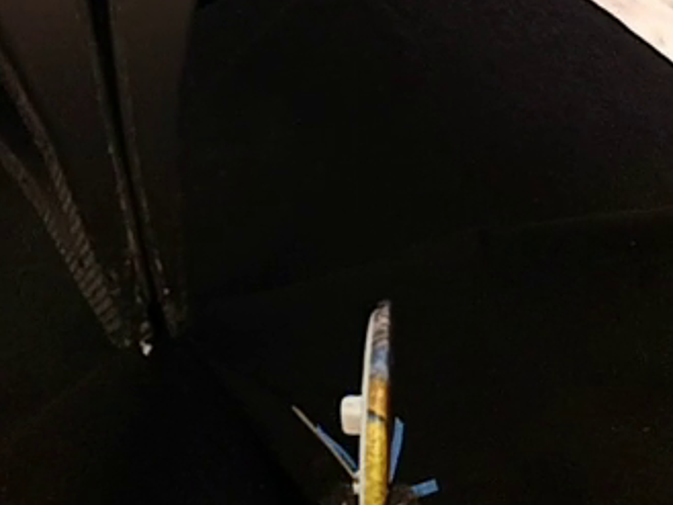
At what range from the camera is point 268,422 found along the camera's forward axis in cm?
23.2

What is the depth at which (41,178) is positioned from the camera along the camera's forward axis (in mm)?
114

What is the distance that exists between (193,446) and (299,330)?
61 mm

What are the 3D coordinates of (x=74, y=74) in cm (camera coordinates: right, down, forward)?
(-3.7, -2.4, 9.0)

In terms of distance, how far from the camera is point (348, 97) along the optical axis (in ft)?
1.177

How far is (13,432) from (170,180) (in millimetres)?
161

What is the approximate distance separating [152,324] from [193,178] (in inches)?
8.40

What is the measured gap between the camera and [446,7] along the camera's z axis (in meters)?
0.433

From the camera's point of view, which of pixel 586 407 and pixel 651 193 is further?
pixel 651 193

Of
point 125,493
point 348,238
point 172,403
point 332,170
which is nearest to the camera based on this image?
point 125,493

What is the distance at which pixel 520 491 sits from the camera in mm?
220

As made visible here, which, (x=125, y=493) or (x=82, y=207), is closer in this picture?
(x=82, y=207)

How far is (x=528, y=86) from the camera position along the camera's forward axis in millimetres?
378

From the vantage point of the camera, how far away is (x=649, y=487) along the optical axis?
0.723 feet

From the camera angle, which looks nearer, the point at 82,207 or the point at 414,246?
the point at 82,207

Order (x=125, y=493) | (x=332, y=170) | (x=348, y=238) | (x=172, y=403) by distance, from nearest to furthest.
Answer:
1. (x=125, y=493)
2. (x=172, y=403)
3. (x=348, y=238)
4. (x=332, y=170)

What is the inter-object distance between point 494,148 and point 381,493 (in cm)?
27.4

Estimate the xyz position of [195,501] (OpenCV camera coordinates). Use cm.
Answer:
(-4.4, 8.0, 21.0)

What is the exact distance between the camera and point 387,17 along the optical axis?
418mm

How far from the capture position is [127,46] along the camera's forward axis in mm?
93

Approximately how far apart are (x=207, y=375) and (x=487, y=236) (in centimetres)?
13.4

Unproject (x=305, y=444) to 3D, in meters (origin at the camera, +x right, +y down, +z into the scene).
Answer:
(-0.010, 0.064, 0.228)

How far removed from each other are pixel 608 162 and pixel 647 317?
0.100 metres
